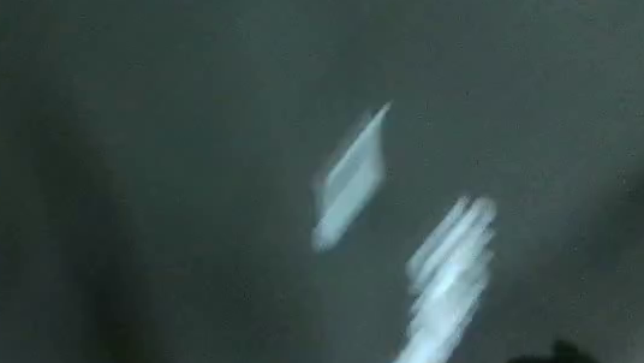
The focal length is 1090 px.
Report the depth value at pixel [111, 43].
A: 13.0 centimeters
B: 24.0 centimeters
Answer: B
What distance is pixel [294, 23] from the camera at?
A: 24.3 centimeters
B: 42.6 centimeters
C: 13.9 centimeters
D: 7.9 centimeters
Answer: A
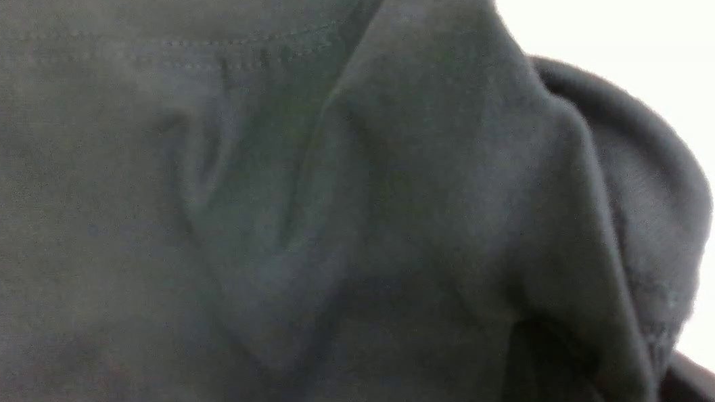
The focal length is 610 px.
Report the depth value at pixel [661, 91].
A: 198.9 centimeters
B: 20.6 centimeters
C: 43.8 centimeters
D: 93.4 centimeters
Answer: B
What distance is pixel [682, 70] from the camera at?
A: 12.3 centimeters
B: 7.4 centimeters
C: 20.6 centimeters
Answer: C
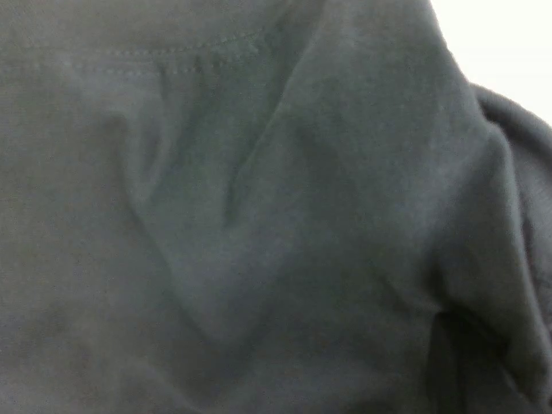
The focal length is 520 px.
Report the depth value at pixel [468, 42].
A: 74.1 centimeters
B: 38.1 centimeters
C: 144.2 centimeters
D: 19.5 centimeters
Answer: D
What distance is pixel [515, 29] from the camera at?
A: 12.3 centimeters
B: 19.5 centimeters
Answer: B
